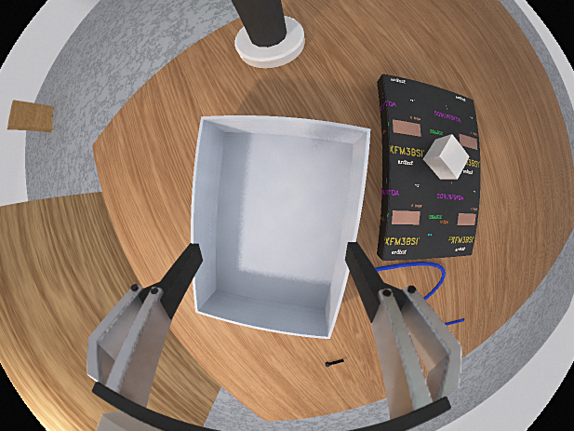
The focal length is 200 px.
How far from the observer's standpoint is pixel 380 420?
1.156 metres

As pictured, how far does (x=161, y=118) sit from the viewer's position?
0.751 feet

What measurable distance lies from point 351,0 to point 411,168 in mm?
284

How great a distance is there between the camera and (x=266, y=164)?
0.726ft

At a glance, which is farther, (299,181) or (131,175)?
(131,175)

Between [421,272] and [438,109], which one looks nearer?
[438,109]

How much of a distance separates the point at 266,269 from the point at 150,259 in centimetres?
19.7

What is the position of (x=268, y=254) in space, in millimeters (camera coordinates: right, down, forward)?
(-22, 47, 238)

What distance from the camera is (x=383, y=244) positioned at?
0.672 feet

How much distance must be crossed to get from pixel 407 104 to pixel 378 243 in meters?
0.168

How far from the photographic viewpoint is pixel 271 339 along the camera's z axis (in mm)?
263

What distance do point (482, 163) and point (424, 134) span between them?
133 mm

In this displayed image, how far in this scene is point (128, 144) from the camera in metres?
0.241

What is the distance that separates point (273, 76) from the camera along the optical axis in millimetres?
206

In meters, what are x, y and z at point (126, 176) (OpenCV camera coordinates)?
(-0.263, -0.064, 0.249)

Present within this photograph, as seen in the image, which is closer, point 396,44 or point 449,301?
point 396,44

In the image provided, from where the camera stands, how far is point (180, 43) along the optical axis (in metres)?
0.824
